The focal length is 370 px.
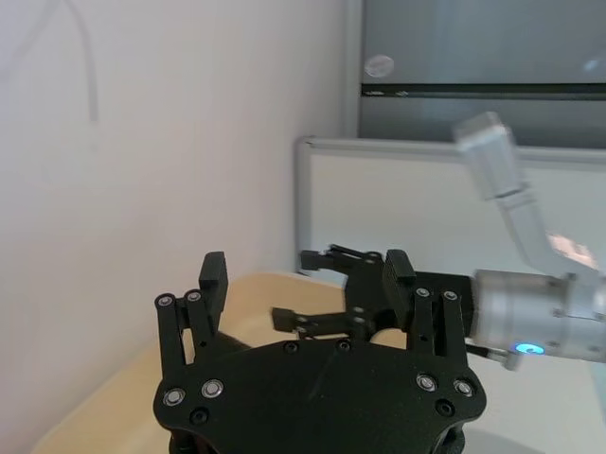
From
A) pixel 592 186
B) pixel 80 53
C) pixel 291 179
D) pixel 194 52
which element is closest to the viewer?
pixel 80 53

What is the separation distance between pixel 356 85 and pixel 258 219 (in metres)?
0.550

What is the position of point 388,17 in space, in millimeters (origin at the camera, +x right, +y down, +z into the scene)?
(243, -592, 1036)

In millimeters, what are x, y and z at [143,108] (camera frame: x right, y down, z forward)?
(-170, -129, 397)

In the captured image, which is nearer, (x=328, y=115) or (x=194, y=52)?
(x=194, y=52)

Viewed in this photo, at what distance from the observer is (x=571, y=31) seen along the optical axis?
3.013 ft

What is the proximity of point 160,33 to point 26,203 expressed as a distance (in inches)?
8.61

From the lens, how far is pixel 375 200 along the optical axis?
0.687m

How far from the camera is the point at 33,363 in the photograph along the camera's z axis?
35.2cm

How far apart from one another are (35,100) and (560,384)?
625 millimetres

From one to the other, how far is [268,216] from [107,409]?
425 mm

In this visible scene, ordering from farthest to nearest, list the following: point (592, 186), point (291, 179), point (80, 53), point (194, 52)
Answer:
1. point (291, 179)
2. point (592, 186)
3. point (194, 52)
4. point (80, 53)

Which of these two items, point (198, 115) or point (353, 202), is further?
point (353, 202)

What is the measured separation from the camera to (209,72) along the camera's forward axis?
478 millimetres

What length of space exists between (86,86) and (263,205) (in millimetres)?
399

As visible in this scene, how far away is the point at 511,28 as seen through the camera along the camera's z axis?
955mm

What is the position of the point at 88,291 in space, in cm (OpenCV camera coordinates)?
(-22.6, 6.7, 39.2)

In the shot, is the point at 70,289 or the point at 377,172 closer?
the point at 70,289

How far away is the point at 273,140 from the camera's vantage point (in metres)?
0.678

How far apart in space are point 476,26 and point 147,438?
114.8cm

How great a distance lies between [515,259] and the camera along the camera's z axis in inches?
25.47

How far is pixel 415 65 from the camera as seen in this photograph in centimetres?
105.2

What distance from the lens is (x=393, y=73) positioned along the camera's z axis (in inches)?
42.36
